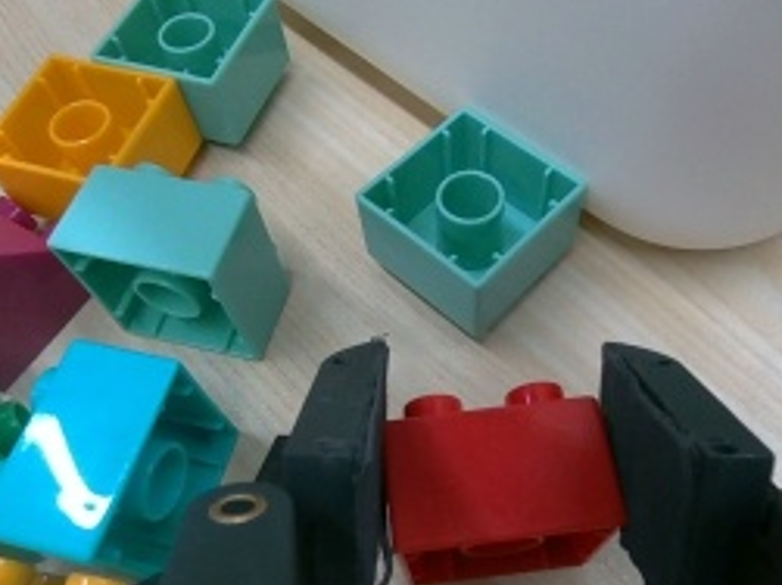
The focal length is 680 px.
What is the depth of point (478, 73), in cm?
13.2
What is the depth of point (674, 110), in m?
0.11
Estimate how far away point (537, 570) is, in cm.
11.7
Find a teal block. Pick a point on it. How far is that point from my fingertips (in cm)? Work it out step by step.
Where the fingertips would meet: at (488, 390), depth ≈ 11.2 cm
Teal block: at (472, 210), depth ≈ 13.6 cm
Ahead = object depth - fingertip depth = 13.6 - 11.2 = 2.4 cm
Right of the fingertips ≈ -0.1 cm
Down from the fingertips ≈ -3.5 cm
Total distance = √(ahead² + right² + down²) = √(2.4² + (-0.1)² + (-3.5)²) = 4.2 cm
